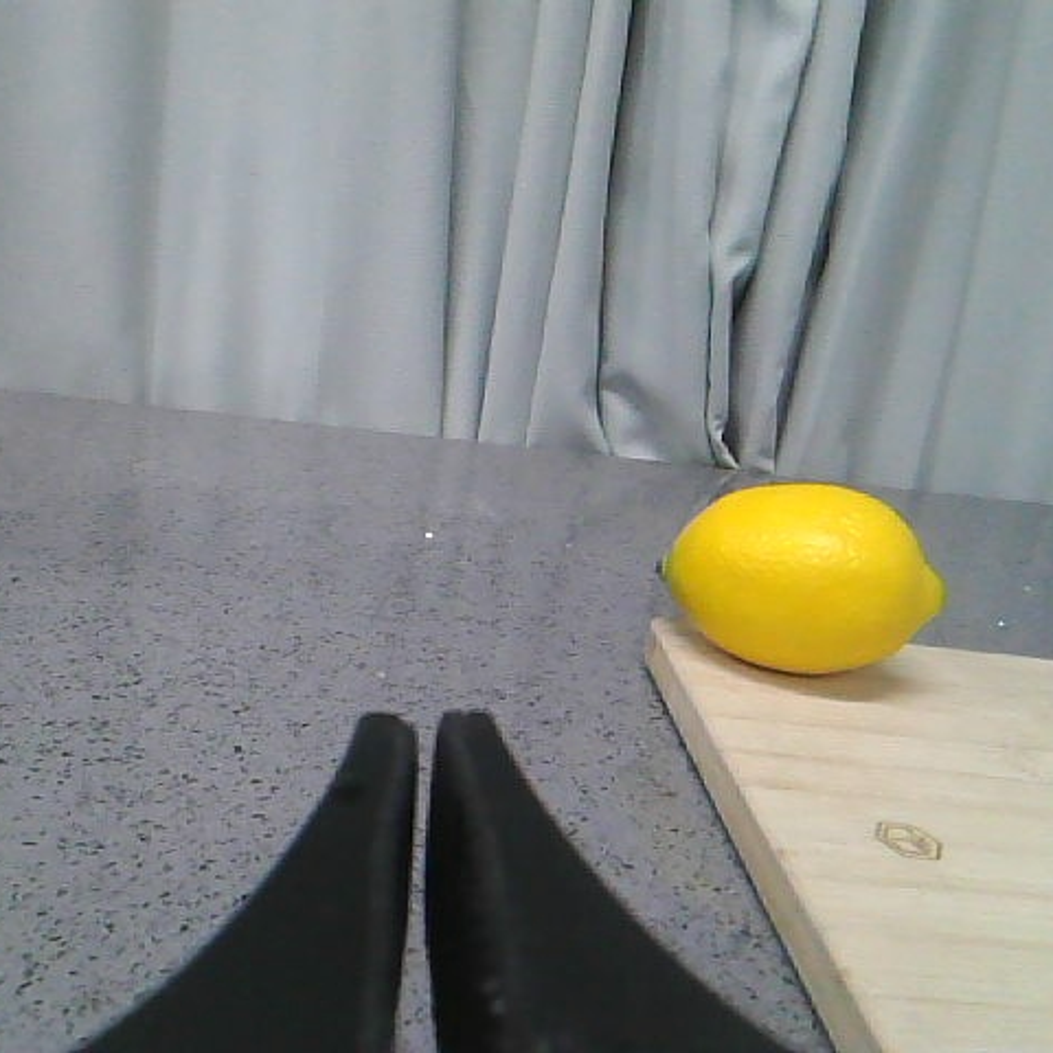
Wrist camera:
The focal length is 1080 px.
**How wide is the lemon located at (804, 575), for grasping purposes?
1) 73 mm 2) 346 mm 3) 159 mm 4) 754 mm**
1) 73 mm

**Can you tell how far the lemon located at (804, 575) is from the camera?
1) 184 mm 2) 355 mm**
2) 355 mm

